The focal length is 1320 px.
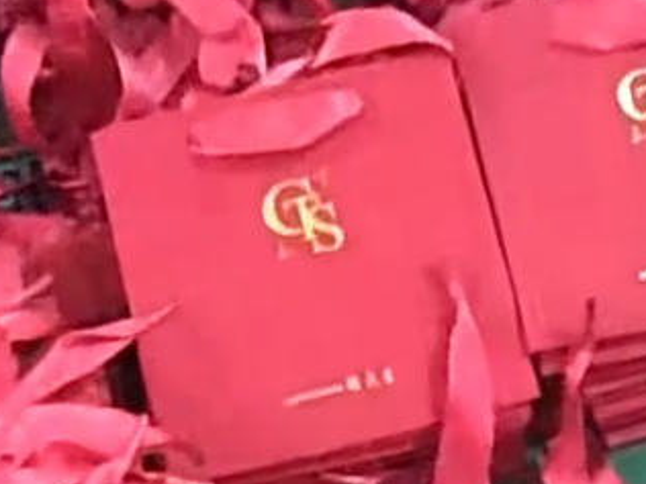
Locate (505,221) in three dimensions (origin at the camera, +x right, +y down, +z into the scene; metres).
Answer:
(0.070, -0.008, 0.503)

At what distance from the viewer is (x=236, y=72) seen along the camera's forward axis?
0.593 meters

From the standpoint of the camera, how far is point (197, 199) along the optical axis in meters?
0.501

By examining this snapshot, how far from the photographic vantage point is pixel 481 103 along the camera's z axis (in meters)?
0.514

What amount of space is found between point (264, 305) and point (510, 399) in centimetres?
9.8

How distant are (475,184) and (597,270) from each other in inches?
2.27

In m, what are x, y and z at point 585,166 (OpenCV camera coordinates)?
(0.102, -0.029, 0.513)

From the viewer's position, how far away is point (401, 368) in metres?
0.493

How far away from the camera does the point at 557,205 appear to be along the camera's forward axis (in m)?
0.509

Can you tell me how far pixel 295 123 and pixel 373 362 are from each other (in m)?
0.095

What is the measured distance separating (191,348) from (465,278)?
10.6cm

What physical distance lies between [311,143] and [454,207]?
0.059 metres

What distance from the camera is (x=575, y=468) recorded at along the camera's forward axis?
501 mm

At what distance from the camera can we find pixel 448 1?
25.29 inches

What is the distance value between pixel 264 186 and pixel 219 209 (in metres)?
0.019

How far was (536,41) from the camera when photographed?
520mm

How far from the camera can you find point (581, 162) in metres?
0.514

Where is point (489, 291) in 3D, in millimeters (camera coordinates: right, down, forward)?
(62, 18, 490)
